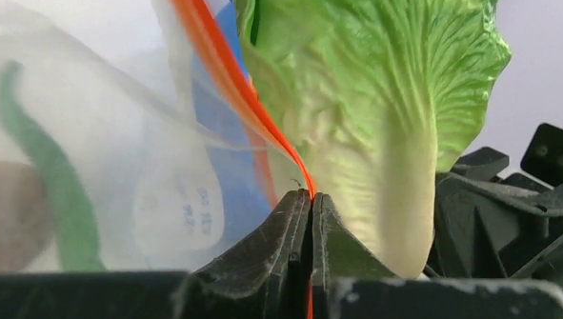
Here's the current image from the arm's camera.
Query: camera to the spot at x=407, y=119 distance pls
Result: 16.5 centimetres
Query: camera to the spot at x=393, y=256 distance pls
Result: 16.7 centimetres
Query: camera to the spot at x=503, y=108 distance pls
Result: 75.7 centimetres
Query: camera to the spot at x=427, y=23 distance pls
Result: 16.2 centimetres
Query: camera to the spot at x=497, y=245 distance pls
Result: 22.5 centimetres
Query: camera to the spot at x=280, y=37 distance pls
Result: 16.1 centimetres
